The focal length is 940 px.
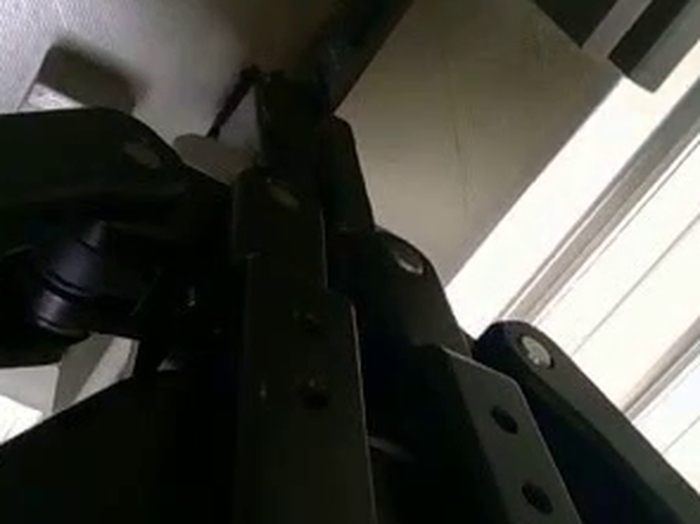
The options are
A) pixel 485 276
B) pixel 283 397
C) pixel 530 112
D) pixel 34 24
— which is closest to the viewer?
pixel 283 397

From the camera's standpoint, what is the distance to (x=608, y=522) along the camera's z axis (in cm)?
10.2

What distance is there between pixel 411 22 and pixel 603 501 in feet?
0.282

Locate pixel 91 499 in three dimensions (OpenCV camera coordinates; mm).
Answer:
(-20, 18, 73)

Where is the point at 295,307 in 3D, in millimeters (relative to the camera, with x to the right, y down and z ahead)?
(-6, 4, 94)

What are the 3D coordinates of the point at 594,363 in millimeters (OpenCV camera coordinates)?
(54, 22, 218)

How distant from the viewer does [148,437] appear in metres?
0.082

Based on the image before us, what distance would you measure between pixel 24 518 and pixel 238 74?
0.341 feet

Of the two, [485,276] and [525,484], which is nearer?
[525,484]

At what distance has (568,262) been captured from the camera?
20.1 cm

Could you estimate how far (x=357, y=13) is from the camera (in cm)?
15.2

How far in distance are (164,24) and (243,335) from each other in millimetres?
82

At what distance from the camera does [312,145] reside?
5.54 inches

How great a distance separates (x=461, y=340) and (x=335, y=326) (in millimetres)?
24

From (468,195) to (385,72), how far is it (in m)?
0.031

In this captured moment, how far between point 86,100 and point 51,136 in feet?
0.178

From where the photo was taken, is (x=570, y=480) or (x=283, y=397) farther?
(x=570, y=480)

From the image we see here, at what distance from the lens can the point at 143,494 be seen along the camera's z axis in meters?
0.076

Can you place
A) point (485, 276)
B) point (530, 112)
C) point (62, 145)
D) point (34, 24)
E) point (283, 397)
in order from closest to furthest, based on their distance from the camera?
point (283, 397)
point (62, 145)
point (34, 24)
point (530, 112)
point (485, 276)

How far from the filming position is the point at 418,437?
0.311 feet

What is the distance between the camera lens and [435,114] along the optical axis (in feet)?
0.551

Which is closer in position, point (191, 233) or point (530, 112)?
point (191, 233)

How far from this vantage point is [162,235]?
10.6 centimetres
